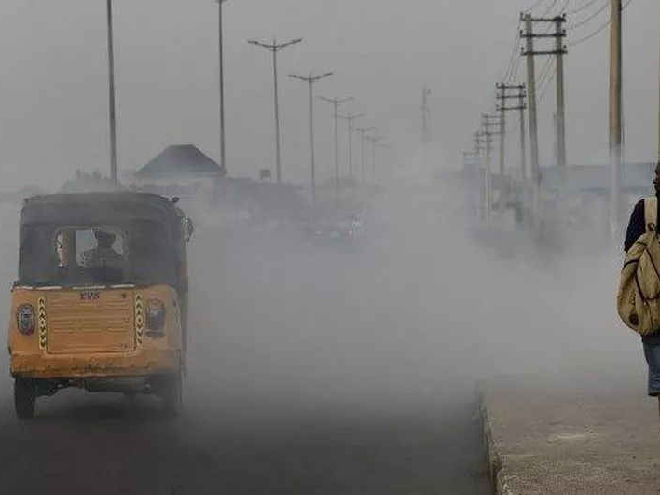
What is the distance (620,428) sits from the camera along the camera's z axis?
10.3 m

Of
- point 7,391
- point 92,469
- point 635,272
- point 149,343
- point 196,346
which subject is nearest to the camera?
point 635,272

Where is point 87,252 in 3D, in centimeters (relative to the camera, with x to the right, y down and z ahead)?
(-244, 5, 1432)

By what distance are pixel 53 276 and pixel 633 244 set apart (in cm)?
770

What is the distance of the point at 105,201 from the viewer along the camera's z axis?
1434 cm

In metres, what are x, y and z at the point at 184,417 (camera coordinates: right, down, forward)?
(-1.40, 1.63, 13.68)

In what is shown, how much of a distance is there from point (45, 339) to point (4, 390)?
11.0 ft

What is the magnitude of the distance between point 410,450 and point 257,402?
3747mm

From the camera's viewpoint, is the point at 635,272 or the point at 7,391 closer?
the point at 635,272

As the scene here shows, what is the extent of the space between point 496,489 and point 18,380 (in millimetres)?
5989

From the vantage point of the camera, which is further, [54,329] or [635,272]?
[54,329]

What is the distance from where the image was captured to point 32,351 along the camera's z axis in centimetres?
1310

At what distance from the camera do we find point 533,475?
8330mm

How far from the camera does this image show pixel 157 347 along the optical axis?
13157 millimetres

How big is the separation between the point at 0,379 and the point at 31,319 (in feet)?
14.9

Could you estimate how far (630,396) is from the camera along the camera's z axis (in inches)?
492

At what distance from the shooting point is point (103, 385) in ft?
44.1

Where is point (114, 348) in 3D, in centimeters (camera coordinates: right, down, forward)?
(-199, 93, 1317)

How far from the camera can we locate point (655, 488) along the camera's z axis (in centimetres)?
763

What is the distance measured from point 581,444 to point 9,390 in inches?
337

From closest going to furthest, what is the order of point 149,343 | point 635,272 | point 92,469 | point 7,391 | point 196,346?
point 635,272 < point 92,469 < point 149,343 < point 7,391 < point 196,346

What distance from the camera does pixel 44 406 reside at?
1464 cm

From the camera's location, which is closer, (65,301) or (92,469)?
(92,469)
